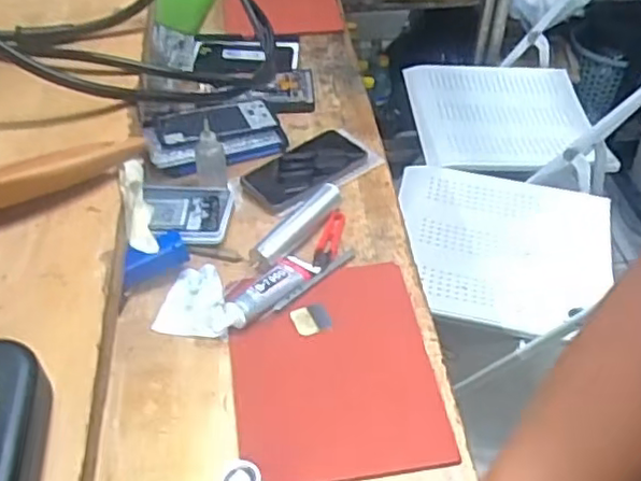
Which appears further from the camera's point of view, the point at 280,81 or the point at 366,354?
the point at 280,81

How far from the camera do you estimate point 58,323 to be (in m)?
0.246

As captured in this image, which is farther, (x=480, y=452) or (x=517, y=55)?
(x=517, y=55)

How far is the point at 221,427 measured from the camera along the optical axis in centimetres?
64.9

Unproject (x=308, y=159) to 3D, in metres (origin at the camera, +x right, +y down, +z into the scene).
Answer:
(-0.016, -0.106, 0.911)

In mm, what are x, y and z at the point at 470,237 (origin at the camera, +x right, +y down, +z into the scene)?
(268, -6, 1229)

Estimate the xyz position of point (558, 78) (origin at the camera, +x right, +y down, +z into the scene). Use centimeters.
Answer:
(53.2, -36.3, 153.8)

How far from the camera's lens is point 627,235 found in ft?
5.615

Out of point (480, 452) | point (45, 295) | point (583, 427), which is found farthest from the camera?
point (480, 452)

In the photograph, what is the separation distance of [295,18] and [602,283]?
28.45 inches

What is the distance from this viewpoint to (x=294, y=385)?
0.690m

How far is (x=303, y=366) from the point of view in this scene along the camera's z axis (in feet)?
2.317

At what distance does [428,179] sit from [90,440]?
114.7 centimetres

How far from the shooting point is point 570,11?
1.514m

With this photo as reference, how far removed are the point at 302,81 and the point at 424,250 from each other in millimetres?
374

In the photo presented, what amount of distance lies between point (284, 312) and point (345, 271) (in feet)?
0.288

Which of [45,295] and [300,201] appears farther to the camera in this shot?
[300,201]

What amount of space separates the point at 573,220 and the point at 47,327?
1.165 m

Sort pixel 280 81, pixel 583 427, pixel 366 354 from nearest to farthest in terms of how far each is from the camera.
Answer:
pixel 583 427 → pixel 366 354 → pixel 280 81

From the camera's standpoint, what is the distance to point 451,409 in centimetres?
67.6

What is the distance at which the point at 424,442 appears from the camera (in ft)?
2.121

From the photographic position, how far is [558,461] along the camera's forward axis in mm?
354

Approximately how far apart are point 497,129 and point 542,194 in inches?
7.84
